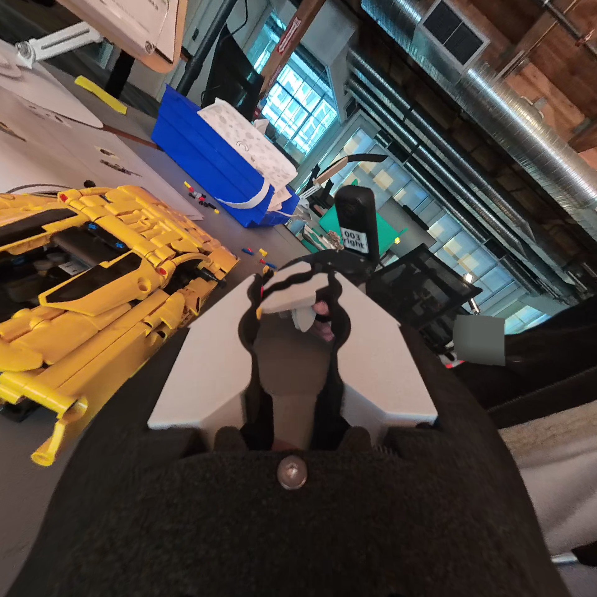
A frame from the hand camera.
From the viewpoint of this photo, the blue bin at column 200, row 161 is 0.493 metres away.
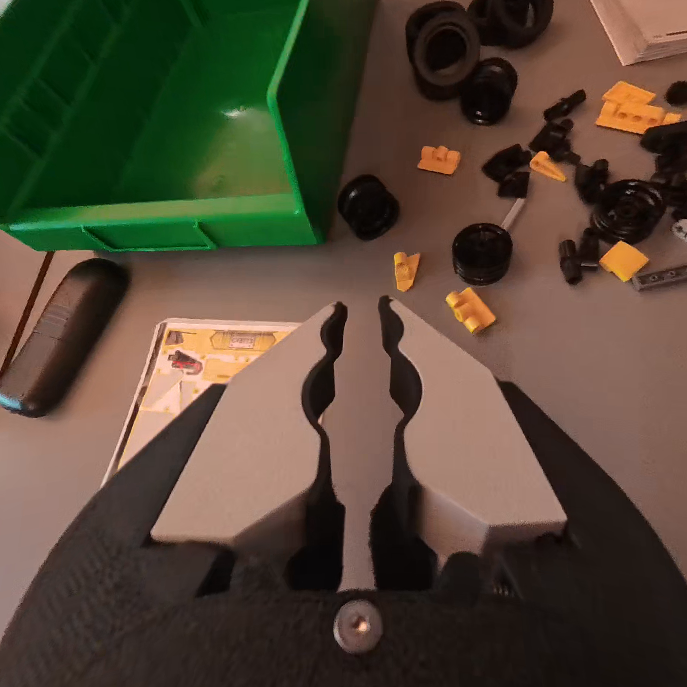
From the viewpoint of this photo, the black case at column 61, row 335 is 0.264 metres away.
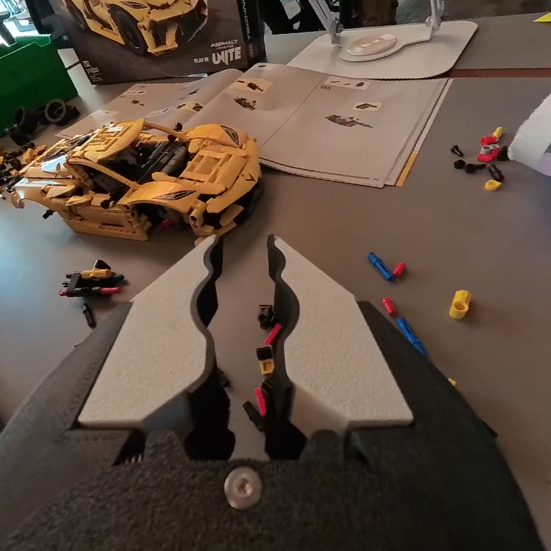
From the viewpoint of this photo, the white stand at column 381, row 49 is 0.419 metres away.
